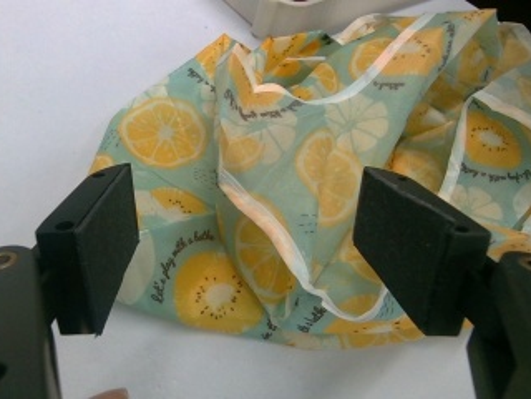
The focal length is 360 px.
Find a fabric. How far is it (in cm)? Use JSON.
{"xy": [414, 95], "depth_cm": 20.2}
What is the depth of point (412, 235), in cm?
8.7
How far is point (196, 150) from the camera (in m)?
0.217
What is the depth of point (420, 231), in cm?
8.4
